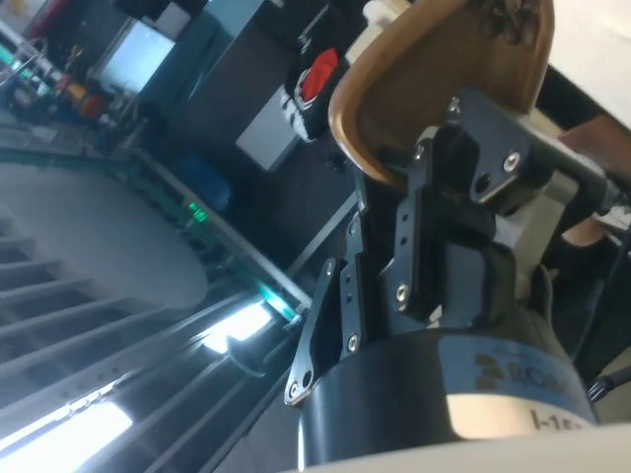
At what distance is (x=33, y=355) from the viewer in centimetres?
281.3

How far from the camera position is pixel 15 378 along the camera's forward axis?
2.73 m

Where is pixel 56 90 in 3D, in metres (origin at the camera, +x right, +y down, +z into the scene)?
(-1.781, -1.072, 4.125)

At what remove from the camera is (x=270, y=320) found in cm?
483.8

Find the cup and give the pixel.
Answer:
(435,80)

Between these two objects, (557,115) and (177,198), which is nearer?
(557,115)

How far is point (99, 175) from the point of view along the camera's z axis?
14.917ft

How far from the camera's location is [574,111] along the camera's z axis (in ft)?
3.98

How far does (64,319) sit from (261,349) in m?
1.56

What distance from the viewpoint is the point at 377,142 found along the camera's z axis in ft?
0.70

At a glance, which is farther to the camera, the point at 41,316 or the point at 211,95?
the point at 211,95

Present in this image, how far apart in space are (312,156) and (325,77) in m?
2.21

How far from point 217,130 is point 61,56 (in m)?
1.24

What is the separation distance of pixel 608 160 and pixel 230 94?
13.555 feet

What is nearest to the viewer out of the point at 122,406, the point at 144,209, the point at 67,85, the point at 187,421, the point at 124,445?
the point at 124,445

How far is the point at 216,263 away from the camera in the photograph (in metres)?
4.95

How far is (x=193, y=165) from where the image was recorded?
4896 mm

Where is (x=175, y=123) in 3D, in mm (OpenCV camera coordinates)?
(-1166, -1016, 4942)
